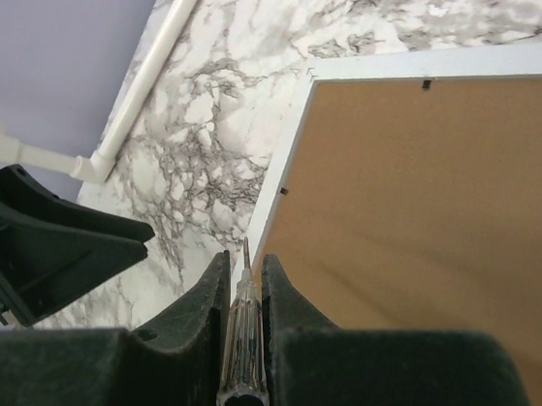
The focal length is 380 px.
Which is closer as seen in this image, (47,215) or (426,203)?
(426,203)

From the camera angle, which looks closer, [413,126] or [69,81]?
[413,126]

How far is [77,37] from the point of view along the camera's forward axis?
1.992ft

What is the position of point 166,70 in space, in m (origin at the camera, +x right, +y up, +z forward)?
(-0.146, 0.184, 0.528)

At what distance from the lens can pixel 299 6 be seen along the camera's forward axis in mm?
366

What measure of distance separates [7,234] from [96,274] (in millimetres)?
58

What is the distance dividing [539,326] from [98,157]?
0.55 metres

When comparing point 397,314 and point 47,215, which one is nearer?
point 397,314

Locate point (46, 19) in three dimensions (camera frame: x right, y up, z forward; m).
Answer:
(-0.343, 0.279, 0.575)

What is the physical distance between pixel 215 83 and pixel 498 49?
0.980ft

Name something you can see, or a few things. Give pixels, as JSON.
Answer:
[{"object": "clear-handled screwdriver", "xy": [244, 345]}]

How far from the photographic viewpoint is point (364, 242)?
23.6 centimetres

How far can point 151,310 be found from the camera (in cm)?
41.0

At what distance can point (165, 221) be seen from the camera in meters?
0.43

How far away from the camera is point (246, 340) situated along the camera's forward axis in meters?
0.10

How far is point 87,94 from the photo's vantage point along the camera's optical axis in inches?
25.42

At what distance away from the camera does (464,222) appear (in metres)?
0.20

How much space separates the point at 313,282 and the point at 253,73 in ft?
0.77
